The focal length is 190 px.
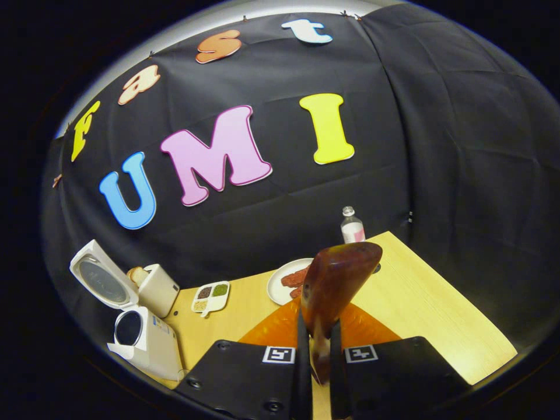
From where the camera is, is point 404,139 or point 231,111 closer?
point 231,111

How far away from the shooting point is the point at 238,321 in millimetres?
438

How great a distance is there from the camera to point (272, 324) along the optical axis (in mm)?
91

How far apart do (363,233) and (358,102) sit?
577mm

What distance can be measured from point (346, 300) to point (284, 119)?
25.83 inches

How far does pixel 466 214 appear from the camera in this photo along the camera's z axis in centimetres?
44.5

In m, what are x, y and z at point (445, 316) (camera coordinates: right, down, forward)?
(0.331, 0.261, 0.208)

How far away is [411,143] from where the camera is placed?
1.992 ft

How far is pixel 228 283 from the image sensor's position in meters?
0.610

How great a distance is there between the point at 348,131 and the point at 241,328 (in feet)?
2.701

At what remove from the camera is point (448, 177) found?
0.490 metres

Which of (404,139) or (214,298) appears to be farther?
(404,139)

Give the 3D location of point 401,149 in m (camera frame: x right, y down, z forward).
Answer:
(0.520, -0.313, 0.654)

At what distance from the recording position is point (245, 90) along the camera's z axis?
53.8 centimetres

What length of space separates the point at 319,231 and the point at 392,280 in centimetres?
38.5

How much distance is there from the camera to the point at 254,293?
541 mm
